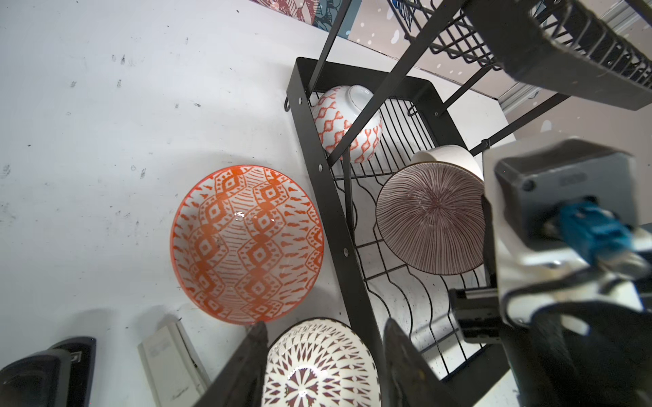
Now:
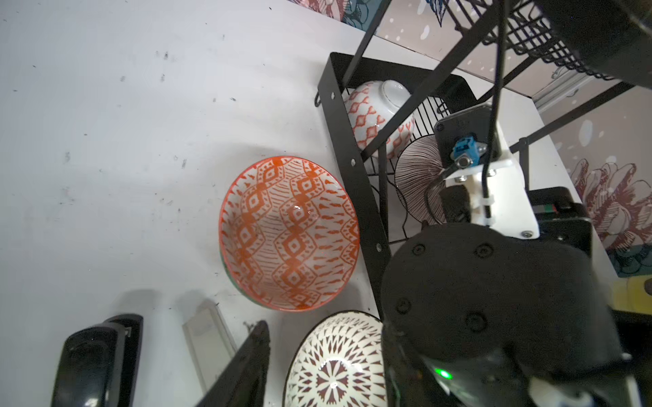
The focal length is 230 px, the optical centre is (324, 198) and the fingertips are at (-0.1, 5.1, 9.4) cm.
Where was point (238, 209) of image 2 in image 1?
[196, 221]
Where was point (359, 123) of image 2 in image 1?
[327, 128]
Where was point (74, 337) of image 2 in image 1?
[9, 369]
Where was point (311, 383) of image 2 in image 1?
[279, 393]
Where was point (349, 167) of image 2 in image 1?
[317, 172]
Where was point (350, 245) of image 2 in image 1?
[314, 252]
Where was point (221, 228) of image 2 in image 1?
[173, 243]
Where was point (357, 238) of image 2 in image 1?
[321, 244]
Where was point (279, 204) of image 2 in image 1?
[243, 213]
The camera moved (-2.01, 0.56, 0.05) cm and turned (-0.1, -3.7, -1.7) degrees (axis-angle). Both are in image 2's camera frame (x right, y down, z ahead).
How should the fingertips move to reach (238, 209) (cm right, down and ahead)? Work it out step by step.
In image 1: (196, 221)
Lens distortion: small
With the camera's turn undone = (196, 221) rotated by (0.1, 3.7, 1.7) degrees = (214, 216)
Disparity in x = 214 - 238 = -24 px
Pixels from centre = 214 - 324 = -110 px
Depth = (focal length · move right - pixels from centre · move ahead) / disparity = (230 · (-2.01) - (-110) · 0.05) / (-24) = (-462.3 - (-5.5)) / (-24) = -456.8 / (-24) = 19.0 cm
Right of the camera = (x - centre x) · depth / focal length = (238 - 324) · 19.0 / 230 = -7.1 cm
Down from the camera = (y - centre y) · depth / focal length = (209 - 198) · 19.0 / 230 = 0.9 cm
From the fingertips = (right, down, depth) - fingertips = (-7.1, 0.9, 19.0) - (-0.1, 5.1, 9.4) = (-7.0, -4.2, 9.6) cm
If I closed now, would that point be between the fingertips? no
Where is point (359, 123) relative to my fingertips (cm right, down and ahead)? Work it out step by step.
In image 1: (327, 128)
Lens distortion: small
With the camera's turn undone = (327, 128) rotated by (0.1, 3.7, 1.7) degrees = (344, 128)
Disparity in x = 344 - 359 = -15 px
Pixels from centre = 344 - 324 = 20 px
Depth = (focal length · move right - pixels from centre · move ahead) / disparity = (230 · (-2.01) - 20 · 0.05) / (-15) = (-462.3 - 1) / (-15) = -463.3 / (-15) = 30.9 cm
Right of the camera ≈ 4.7 cm
Down from the camera ≈ -9.5 cm
From the fingertips = (right, down, depth) - fingertips = (4.7, -9.5, 30.9) - (-0.1, 5.1, 9.4) = (4.8, -14.6, 21.5) cm
If I closed now, would that point be between the fingertips? no
